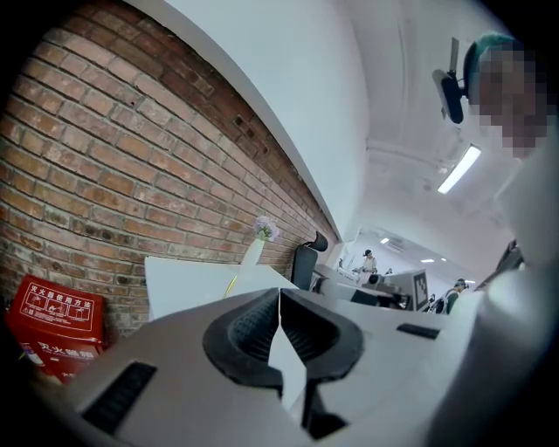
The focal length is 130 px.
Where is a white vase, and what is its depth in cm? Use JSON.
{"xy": [253, 253], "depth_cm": 68.0}
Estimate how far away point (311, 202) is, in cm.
122.6
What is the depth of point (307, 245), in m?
1.354
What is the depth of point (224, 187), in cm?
54.3
